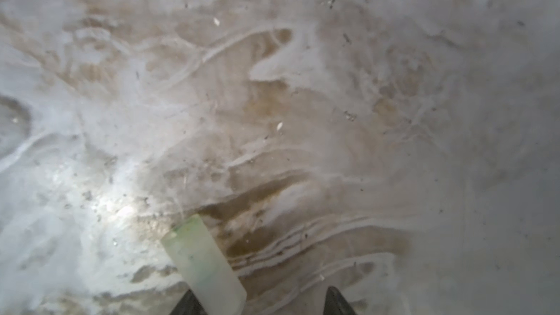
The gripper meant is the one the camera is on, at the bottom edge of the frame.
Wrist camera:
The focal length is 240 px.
(1) Lateral offset, tool tip to the translucent whitish pen cap at (204, 268)?
A) 2.3 centimetres right
B) 2.3 centimetres left
Solution: B
